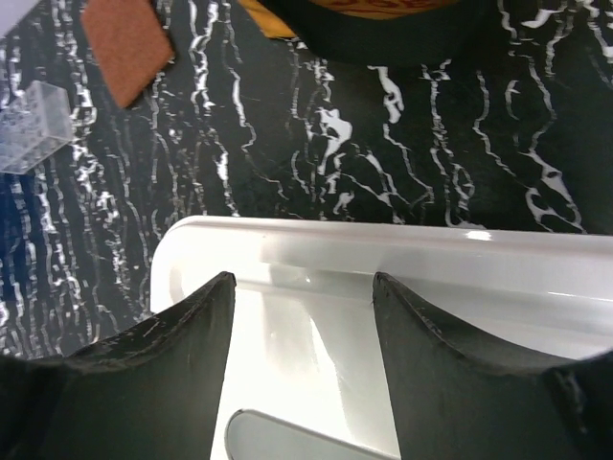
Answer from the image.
| pixel column 7, row 121 vs pixel column 436, row 401 closest | Pixel column 436, row 401 |
| greater camera distance (pixel column 232, row 16, pixel column 451, row 347) | Pixel column 232, row 16 |
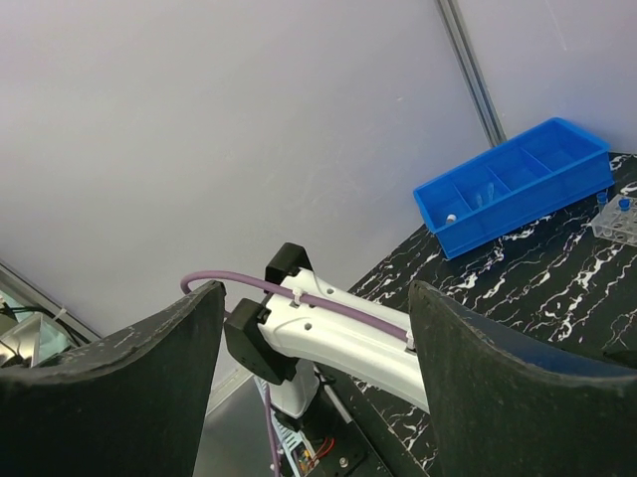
| pixel column 420, row 279 vs pixel column 309, row 384 closest | Pixel column 309, row 384 |
| greater camera distance (pixel column 326, row 63, pixel column 27, row 50) | Pixel column 326, row 63 |
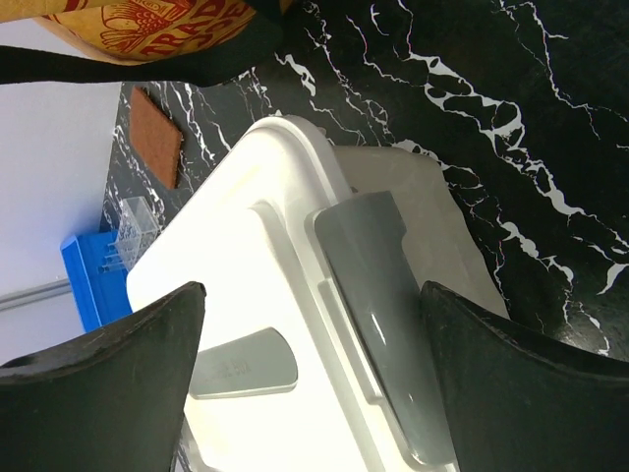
| pixel column 192, row 267 vs pixel column 79, row 428 closest | Pixel column 79, row 428 |
| greater camera distance (pixel column 293, row 336, pixel column 476, row 90) | Pixel column 476, row 90 |
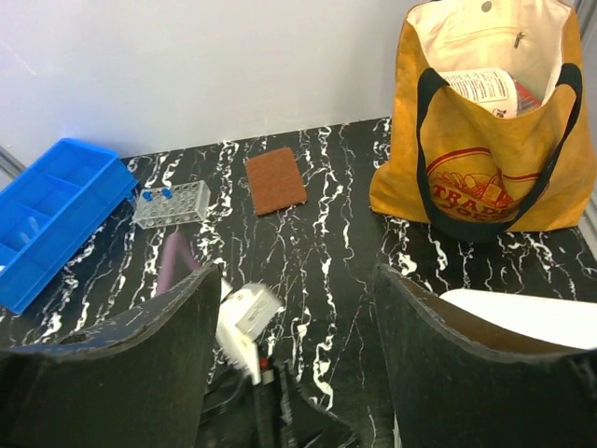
| pixel column 130, row 426 vs pixel column 49, row 100 closest | Pixel column 130, row 426 |
| greater camera distance (pixel column 175, row 43, pixel column 545, row 315) | Pixel column 175, row 43 |
